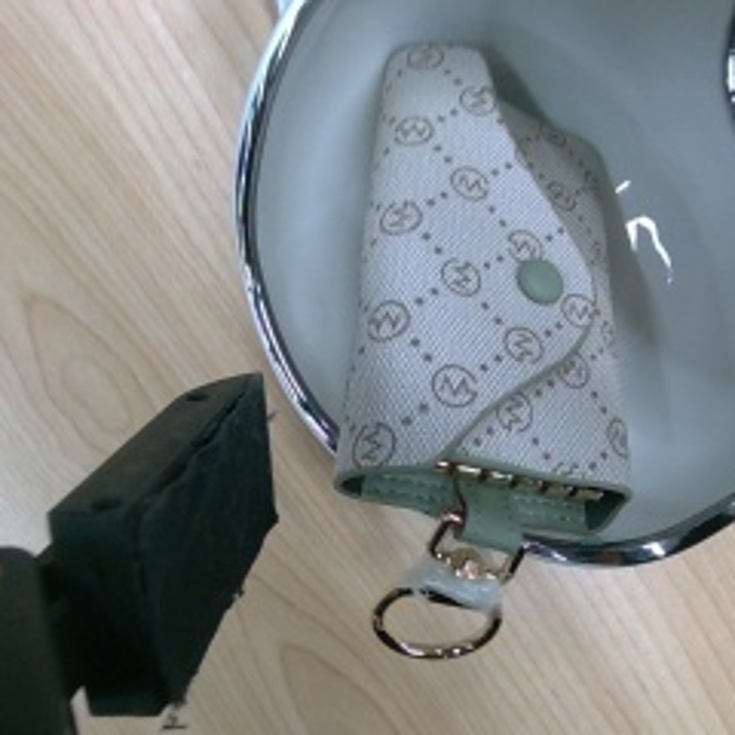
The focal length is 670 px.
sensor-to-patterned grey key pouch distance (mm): 122
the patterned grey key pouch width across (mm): 53
